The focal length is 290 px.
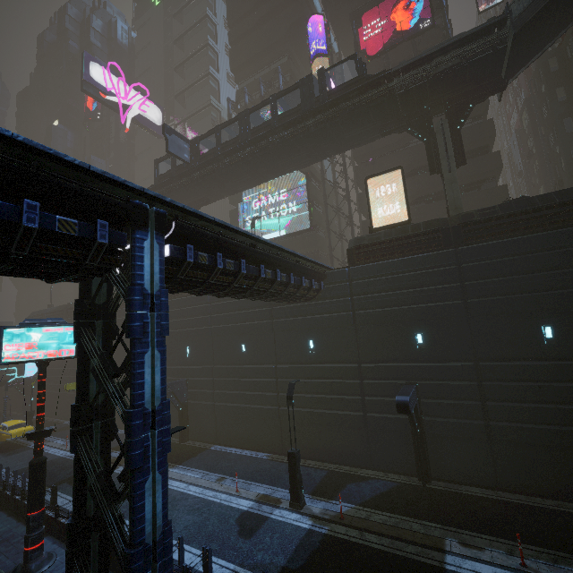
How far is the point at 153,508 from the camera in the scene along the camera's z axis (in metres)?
7.02

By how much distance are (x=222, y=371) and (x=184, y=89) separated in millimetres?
54214

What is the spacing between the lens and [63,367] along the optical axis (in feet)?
117

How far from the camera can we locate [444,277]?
1548 cm

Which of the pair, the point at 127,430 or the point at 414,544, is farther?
the point at 414,544

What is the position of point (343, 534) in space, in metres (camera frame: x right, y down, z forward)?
(2.30, 10.02, 11.59)

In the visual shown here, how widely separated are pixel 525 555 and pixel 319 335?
12.5 meters

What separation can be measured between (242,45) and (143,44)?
36715mm

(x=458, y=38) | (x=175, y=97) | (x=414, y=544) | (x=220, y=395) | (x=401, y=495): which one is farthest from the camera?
(x=175, y=97)

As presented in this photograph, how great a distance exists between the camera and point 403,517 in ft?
40.4

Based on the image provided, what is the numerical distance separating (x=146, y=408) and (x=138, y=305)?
2571 mm

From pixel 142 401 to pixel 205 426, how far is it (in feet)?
60.2

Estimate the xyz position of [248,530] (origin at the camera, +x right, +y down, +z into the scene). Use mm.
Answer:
(-1627, 10432, 12250)

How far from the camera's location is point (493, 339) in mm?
14328

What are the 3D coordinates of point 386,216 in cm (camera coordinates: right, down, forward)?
(972, -685, 2791)

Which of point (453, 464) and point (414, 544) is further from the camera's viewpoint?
point (453, 464)

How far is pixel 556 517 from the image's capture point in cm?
1159

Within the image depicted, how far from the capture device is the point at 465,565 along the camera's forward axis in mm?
9680

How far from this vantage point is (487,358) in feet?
47.2

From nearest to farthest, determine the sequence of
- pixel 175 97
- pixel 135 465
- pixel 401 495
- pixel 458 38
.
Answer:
pixel 135 465
pixel 401 495
pixel 458 38
pixel 175 97

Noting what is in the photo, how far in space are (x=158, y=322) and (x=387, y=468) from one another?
611 inches

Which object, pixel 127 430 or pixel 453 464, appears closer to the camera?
pixel 127 430

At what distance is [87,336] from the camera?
8.29 metres
